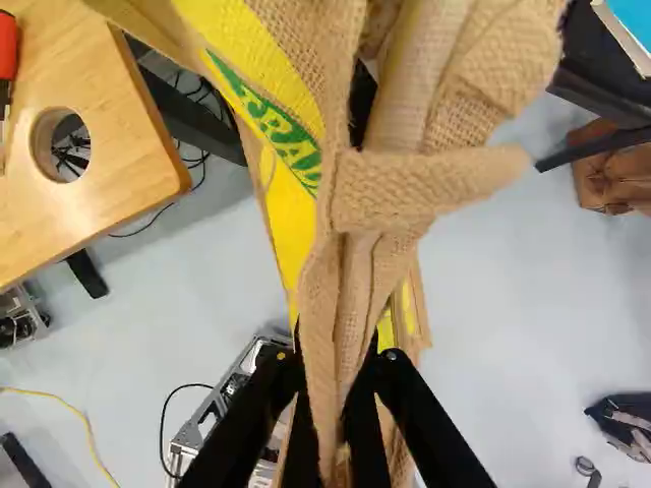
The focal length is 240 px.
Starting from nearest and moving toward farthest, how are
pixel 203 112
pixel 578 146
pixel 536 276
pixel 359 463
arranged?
pixel 359 463
pixel 203 112
pixel 578 146
pixel 536 276

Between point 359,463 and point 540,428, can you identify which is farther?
point 540,428

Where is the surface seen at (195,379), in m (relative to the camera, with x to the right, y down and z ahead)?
(-0.634, 0.578, 1.094)

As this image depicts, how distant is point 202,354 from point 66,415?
33.86 inches

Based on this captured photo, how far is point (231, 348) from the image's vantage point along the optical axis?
106.5 centimetres

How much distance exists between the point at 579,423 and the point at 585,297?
622mm

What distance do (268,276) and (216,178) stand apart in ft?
1.44

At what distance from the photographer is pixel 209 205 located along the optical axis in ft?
3.20

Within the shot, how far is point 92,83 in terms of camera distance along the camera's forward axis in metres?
0.23

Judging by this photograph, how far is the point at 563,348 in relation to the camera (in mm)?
994

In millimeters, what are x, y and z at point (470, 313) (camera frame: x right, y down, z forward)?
(554, 249, 989)

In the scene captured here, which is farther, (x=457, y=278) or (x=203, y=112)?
(x=457, y=278)

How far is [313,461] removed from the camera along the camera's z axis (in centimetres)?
8.2

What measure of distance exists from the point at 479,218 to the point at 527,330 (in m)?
0.52

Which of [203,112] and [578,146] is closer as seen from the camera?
[203,112]

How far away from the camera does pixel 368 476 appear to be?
0.08m

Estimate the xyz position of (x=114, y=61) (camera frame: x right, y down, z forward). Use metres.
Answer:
(-0.218, -0.189, 0.229)

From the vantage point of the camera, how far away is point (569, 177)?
88.6 cm

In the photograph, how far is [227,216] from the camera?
3.207 feet

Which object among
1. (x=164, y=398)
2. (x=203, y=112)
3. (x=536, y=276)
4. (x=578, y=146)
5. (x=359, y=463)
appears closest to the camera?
(x=359, y=463)

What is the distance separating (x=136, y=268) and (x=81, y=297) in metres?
0.32

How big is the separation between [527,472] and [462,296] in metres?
0.98

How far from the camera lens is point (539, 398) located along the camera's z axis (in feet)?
3.41
